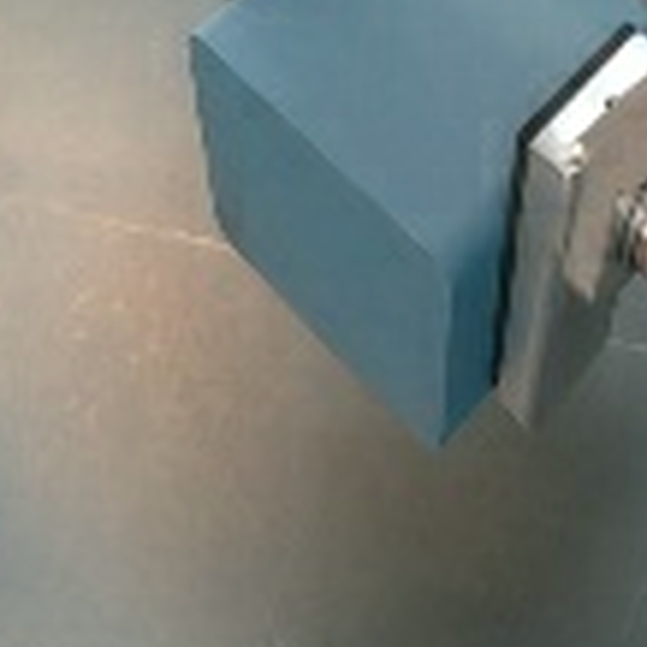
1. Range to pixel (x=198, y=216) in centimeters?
23.5 cm
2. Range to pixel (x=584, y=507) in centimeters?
18.7 cm
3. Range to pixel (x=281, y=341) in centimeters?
21.4 cm
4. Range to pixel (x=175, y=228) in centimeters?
23.3 cm
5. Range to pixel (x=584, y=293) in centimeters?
11.4 cm
